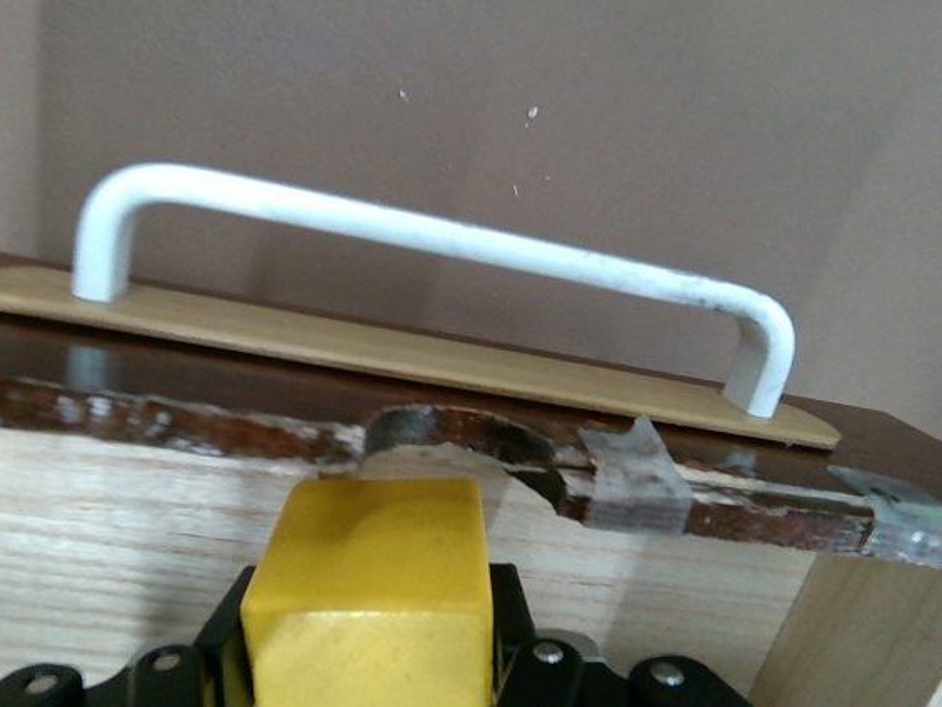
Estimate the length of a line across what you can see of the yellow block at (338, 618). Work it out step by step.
Real span: about 4.6 cm
Endpoints: (242, 618), (492, 618)
Span in the image = 492 - 242 = 250 px
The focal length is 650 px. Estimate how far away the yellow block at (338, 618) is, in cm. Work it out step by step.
Depth = focal length * real span / span in the image = 650 * 4.6 / 250 = 12.0 cm
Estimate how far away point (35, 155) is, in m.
0.25
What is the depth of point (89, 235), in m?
0.13
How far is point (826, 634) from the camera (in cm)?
20.9
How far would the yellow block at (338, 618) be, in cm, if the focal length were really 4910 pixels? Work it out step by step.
Depth = focal length * real span / span in the image = 4910 * 4.6 / 250 = 90.3 cm
